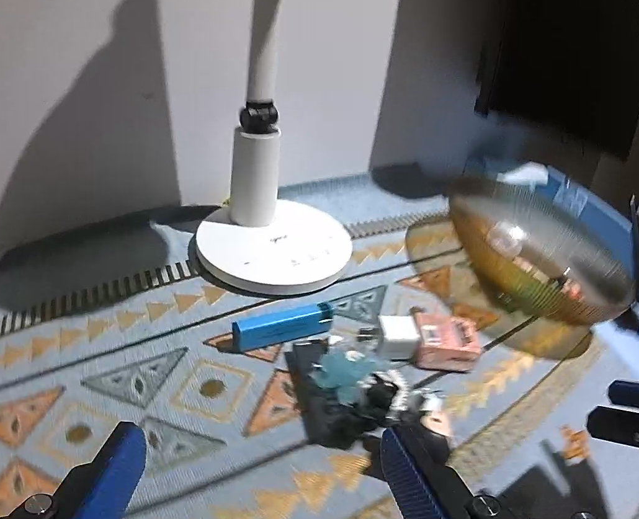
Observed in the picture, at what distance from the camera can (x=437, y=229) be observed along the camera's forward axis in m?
0.490

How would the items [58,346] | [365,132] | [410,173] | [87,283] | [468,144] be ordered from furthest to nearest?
[468,144] → [410,173] → [365,132] → [87,283] → [58,346]

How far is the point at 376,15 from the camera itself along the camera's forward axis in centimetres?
40.2

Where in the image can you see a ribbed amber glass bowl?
(599, 279)

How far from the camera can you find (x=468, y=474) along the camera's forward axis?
0.215m

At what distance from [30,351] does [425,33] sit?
585 mm

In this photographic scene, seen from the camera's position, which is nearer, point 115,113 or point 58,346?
point 58,346

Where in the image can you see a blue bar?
[283,325]

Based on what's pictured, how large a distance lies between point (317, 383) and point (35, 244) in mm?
325

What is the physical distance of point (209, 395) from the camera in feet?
0.774

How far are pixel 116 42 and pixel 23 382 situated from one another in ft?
1.005

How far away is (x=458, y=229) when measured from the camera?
15.26 inches

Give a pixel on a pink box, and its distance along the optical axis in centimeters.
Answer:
[447, 342], 28.9 centimeters

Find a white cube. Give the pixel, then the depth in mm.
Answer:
[397, 336], 276 mm

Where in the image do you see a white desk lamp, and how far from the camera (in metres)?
(273, 251), 0.356 metres

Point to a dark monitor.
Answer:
(568, 25)

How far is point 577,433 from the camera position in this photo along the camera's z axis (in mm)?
254

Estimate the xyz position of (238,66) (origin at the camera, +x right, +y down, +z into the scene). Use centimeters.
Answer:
(-7.5, -20.6, 35.8)

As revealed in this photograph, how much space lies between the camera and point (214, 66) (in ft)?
1.131

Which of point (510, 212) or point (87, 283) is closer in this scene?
point (87, 283)

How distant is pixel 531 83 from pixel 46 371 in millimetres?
673

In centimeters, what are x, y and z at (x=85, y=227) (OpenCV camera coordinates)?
(-24.7, -4.4, 35.4)

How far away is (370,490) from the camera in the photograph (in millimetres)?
199
